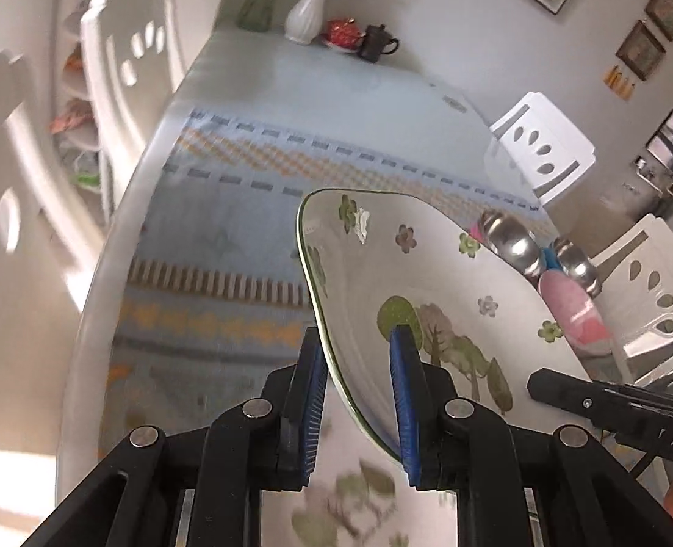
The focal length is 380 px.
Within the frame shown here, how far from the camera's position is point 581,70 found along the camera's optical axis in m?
1.018

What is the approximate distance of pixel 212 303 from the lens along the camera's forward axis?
327mm

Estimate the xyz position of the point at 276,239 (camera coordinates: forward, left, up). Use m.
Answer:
(0.403, 0.066, 0.037)

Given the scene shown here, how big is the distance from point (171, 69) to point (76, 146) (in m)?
0.479

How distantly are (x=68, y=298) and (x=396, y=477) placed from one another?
1.263ft

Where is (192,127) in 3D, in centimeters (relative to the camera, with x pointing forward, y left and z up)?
(46.5, 20.3, 19.7)

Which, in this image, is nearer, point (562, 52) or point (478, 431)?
point (478, 431)

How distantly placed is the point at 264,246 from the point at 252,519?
34.8 cm

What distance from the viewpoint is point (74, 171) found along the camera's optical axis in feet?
3.073

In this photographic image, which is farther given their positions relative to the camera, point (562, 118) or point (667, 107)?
point (667, 107)

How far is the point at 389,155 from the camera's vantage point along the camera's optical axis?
2.013 feet

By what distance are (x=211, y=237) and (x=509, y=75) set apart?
1.163 metres

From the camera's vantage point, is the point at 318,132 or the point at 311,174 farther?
the point at 318,132

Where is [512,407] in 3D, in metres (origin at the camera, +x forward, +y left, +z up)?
(0.168, -0.088, -0.070)

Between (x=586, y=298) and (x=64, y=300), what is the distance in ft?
2.232

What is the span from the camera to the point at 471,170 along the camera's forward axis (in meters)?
0.711

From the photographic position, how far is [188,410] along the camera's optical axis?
262mm

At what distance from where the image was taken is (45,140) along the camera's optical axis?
28.1cm

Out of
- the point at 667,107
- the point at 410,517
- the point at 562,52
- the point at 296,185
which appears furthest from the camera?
the point at 667,107

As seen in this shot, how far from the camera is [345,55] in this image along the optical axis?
0.895 metres

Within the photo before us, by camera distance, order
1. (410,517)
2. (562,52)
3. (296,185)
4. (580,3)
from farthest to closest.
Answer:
(562,52) > (580,3) > (296,185) > (410,517)

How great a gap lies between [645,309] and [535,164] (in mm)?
495

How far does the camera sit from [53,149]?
0.300 metres
